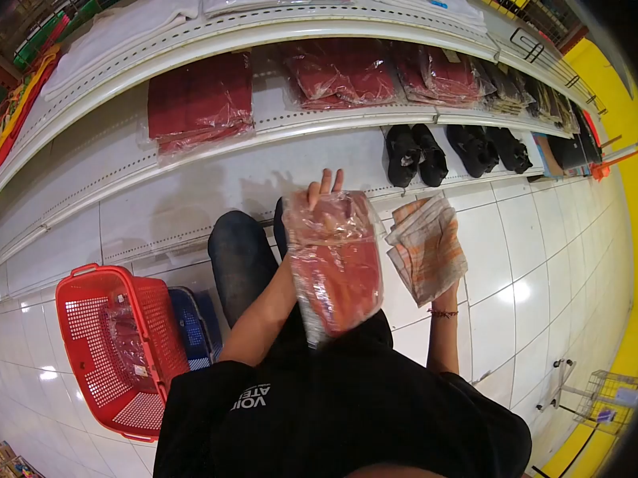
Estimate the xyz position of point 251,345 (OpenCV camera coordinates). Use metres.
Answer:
(-0.103, 0.165, 0.345)

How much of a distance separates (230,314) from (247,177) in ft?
1.272

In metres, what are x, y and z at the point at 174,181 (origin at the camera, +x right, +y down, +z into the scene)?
(-0.432, -0.178, 0.639)

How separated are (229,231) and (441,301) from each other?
466 millimetres

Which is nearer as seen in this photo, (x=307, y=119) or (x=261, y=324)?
(x=261, y=324)

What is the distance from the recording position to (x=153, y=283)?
46.2 centimetres

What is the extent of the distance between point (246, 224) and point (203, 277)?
1.298 feet

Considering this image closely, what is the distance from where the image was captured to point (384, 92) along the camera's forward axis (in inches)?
15.45

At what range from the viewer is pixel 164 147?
349 mm

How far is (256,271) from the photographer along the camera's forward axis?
50.1 cm

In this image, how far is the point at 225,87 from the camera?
343mm

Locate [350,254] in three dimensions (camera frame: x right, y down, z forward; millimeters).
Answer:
(50, 25, 391)

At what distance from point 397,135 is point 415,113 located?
28.0 centimetres

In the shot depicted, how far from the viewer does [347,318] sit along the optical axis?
1.207 ft

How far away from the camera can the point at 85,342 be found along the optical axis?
0.365 meters

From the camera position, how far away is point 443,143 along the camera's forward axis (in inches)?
29.98

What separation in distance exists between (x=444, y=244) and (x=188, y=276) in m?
0.795

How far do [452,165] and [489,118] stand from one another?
0.879 feet

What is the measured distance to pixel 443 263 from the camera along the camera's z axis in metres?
0.405

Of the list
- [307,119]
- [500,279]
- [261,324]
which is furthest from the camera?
[500,279]

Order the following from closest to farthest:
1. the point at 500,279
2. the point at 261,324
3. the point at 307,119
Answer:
the point at 261,324 < the point at 307,119 < the point at 500,279
